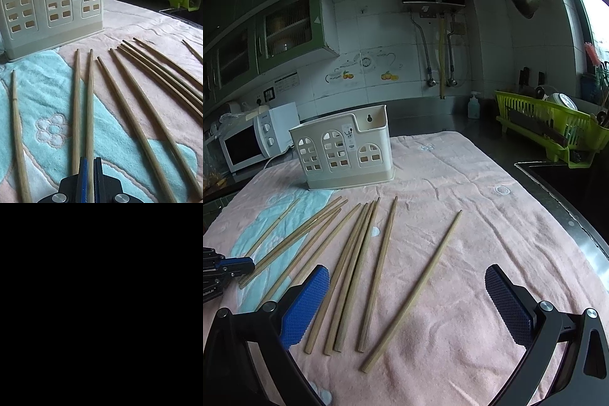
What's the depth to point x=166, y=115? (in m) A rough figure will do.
0.18 meters
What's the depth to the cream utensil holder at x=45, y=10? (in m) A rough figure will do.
0.24 meters
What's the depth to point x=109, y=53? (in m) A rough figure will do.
0.27 meters
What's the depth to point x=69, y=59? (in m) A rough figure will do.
0.26 meters
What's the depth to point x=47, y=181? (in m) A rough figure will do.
0.13 meters
